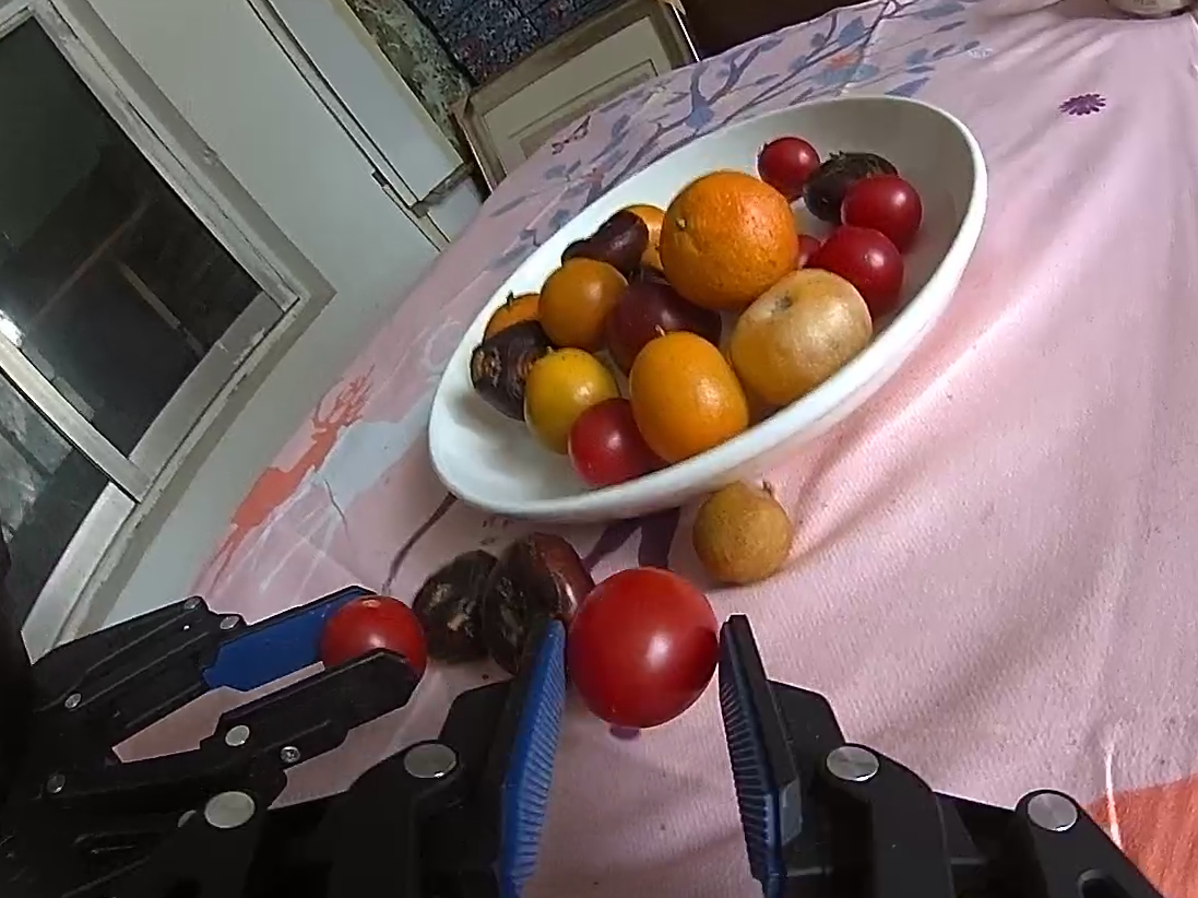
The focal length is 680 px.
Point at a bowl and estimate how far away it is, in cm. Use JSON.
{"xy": [489, 458], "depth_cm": 26.7}
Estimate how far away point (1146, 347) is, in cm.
15.0
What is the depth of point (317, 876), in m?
0.064
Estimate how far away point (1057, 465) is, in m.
0.149
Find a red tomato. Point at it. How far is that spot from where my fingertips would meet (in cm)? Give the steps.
Where the fingertips would meet: at (649, 652), depth ≈ 12.9 cm
Red tomato: at (641, 640), depth ≈ 11.7 cm
Ahead = object depth - fingertip depth = 11.7 - 12.9 = -1.2 cm
Right of the fingertips ≈ -0.1 cm
Down from the fingertips ≈ -0.6 cm
Total distance = √(ahead² + right² + down²) = √((-1.2)² + (-0.1)² + (-0.6)²) = 1.3 cm
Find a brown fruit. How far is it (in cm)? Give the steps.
Pixel: (745, 532)
Opposite edges: (716, 492), (767, 576)
Apparent span = √((767 - 716)² + (576 - 492)²) = 98 px
True span ≈ 2.6 cm
Distance from the camera = focal length × true span / apparent span = 680 × 2.6 / 98 = 18.0 cm
